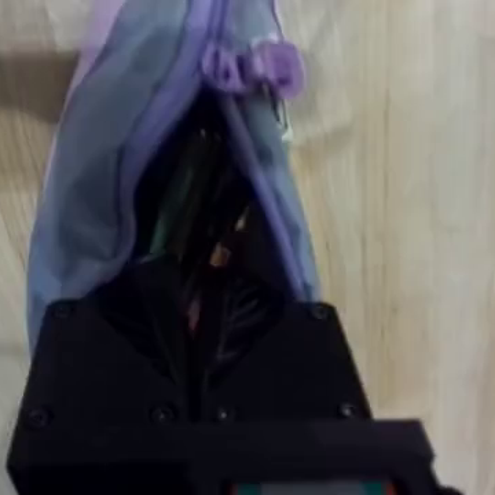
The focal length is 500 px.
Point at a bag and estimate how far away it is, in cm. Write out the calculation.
Position in the image: (190, 70)
Edge pixels: (48, 175), (286, 159)
Span in the image = sqrt((286 - 48)^2 + (175 - 159)^2) = 239 px
True span: about 8.9 cm
Depth = focal length * true span / span in the image = 500 * 8.9 / 239 = 18.6 cm
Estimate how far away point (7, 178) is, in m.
0.235
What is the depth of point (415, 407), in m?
0.335
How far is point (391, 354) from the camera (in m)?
0.315
